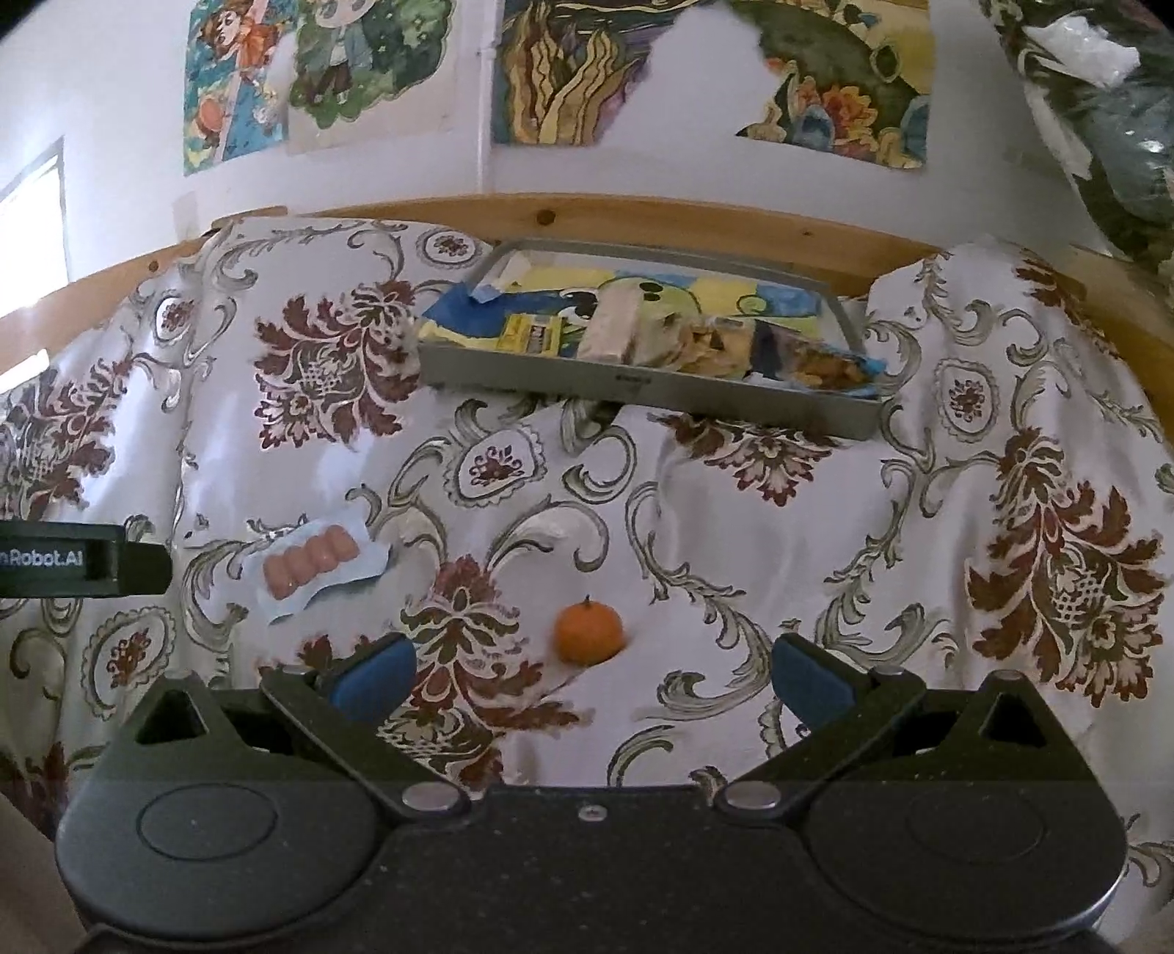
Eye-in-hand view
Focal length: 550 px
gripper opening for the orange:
3.9 centimetres
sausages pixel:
(312, 563)
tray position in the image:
(646, 386)
